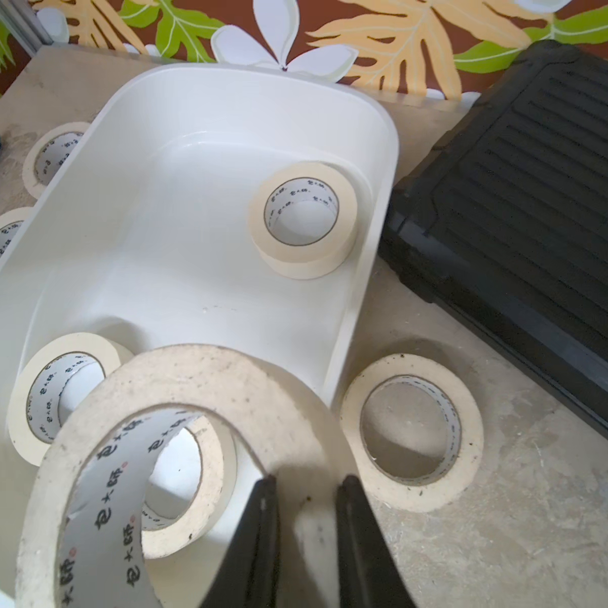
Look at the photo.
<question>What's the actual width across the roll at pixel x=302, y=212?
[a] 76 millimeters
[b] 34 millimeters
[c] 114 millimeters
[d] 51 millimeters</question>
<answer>c</answer>
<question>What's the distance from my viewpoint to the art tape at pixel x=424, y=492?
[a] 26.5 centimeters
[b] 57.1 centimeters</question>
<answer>a</answer>
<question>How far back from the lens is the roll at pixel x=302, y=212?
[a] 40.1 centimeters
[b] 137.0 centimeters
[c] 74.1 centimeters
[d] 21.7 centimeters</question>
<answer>a</answer>
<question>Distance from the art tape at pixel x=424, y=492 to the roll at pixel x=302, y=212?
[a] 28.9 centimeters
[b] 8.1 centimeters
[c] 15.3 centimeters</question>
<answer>a</answer>
